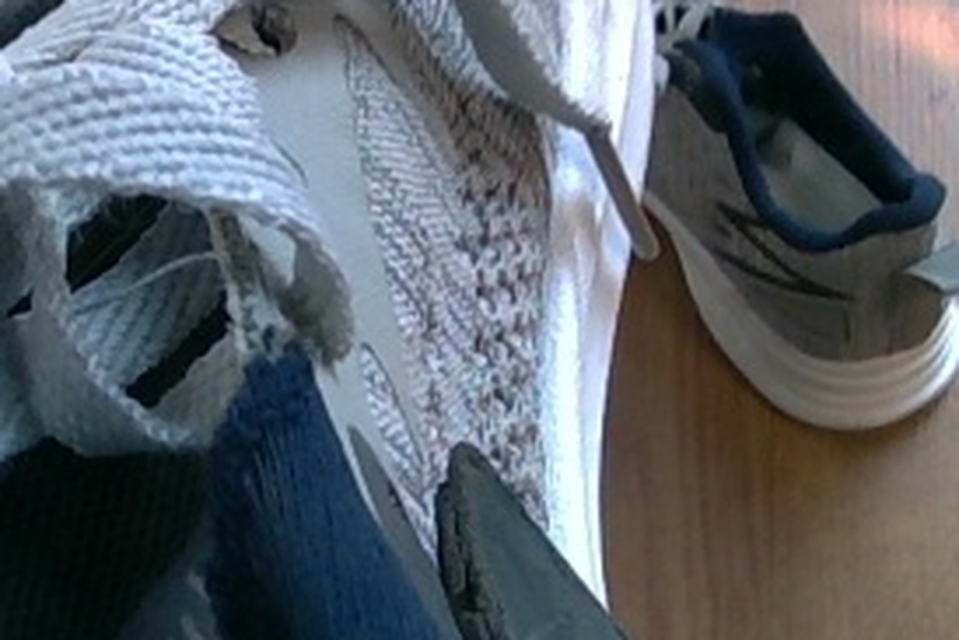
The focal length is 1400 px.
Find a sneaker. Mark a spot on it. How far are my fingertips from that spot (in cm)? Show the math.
Where the fingertips would meet: at (418, 490), depth ≈ 10.0 cm
Sneaker: at (824, 281), depth ≈ 49.9 cm
Forward = object depth - fingertip depth = 49.9 - 10.0 = 39.9 cm
Right of the fingertips ≈ 17.7 cm
Down from the fingertips ≈ 1.5 cm
Total distance = sqrt(forward^2 + right^2 + down^2) = sqrt(39.9^2 + 17.7^2 + 1.5^2) = 43.7 cm
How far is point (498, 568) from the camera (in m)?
0.08
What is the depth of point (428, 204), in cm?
12.3
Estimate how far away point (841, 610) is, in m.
0.52
